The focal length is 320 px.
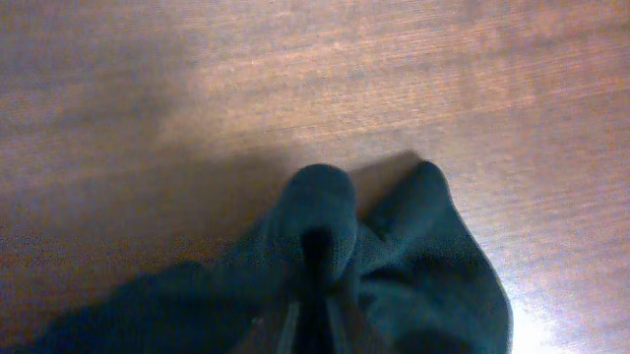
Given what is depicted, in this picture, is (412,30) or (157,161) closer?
(157,161)

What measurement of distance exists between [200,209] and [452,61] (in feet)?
0.667

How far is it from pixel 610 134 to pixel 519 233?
0.108m

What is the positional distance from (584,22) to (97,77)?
0.348 m

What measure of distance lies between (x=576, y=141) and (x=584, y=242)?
7.9 centimetres

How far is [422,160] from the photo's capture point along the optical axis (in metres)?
0.226

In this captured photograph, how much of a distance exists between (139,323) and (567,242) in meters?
0.309

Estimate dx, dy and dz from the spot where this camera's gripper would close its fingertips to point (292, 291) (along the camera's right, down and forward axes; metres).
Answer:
(-0.005, -0.006, -0.014)

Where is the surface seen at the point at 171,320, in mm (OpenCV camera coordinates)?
(-87, 89, 196)

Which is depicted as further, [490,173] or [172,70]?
[490,173]

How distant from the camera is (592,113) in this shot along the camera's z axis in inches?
9.58

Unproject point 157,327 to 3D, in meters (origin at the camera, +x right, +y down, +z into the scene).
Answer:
(-0.095, 0.093, 0.195)

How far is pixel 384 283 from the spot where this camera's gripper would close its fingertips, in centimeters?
12.2

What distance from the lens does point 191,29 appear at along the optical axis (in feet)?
0.671

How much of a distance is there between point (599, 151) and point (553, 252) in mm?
86

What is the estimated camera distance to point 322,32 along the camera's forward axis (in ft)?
0.707

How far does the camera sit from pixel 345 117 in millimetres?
219

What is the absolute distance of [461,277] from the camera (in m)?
0.215

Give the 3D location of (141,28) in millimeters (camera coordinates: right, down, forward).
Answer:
(-108, -94, 200)

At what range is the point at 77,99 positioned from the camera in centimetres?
19.6

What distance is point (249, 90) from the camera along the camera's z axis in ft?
0.689

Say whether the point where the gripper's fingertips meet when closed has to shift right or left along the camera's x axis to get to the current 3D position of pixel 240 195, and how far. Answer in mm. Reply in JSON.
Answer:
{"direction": "left", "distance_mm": 47}

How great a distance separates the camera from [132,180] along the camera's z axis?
201 millimetres

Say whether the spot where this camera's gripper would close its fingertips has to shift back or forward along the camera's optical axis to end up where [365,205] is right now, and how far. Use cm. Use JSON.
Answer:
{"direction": "forward", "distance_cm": 12.7}
